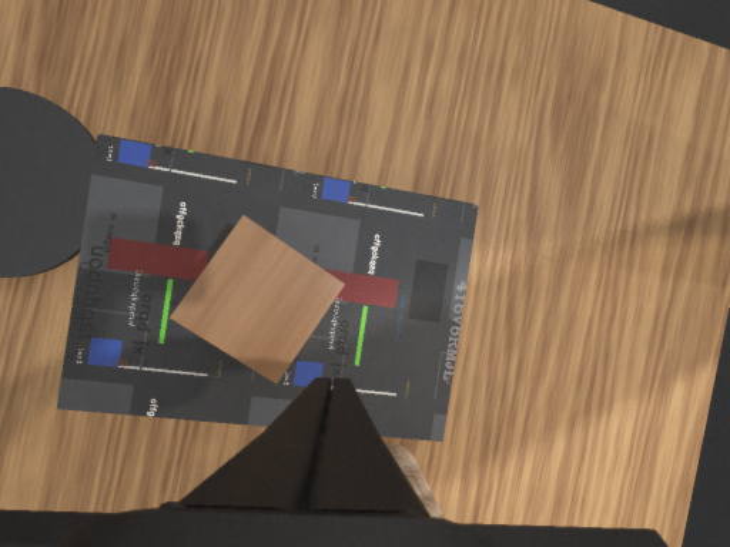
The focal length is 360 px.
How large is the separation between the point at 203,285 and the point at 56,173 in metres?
0.133

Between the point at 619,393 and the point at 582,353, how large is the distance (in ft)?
0.129

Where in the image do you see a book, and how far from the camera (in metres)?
(325, 220), 0.173 metres

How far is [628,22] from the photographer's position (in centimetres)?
23.3

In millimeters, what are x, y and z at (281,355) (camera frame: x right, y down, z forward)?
(-30, 30, 129)

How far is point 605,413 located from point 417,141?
8.56 inches

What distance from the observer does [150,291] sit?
16.3cm

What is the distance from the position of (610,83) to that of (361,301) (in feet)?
0.723

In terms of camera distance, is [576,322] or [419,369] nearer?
[419,369]

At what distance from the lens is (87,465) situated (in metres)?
0.194

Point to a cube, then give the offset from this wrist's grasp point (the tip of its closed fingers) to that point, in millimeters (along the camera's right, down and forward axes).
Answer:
(258, 299), offset (-28, -26, 17)

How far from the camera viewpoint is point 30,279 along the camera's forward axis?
188 mm

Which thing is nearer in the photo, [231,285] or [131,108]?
[231,285]

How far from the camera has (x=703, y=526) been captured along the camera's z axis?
1204 millimetres

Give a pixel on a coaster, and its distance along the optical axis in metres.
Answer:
(40, 183), 0.184 metres

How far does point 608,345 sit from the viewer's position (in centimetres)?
23.6

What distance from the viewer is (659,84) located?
0.237 metres

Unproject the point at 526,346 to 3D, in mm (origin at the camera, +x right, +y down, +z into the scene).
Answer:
(104, 47, 228)

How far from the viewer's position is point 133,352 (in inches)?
6.41

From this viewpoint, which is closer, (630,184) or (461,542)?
(461,542)
